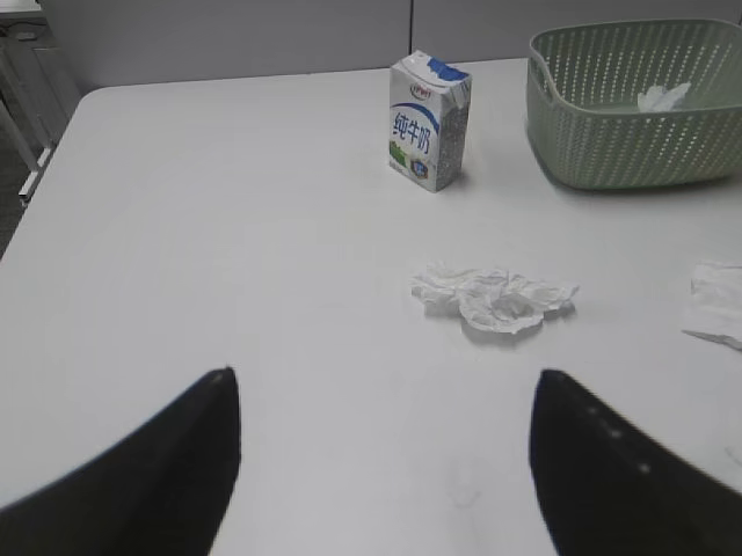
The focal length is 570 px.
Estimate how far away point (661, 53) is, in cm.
57.6
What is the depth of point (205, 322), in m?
0.438
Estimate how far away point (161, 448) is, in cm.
8.5
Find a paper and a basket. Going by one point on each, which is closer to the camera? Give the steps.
Paper: at (501, 301), depth ≈ 42.7 cm
Basket: at (594, 139), depth ≈ 47.1 cm
Comparison: 42.7 < 47.1
Answer: paper
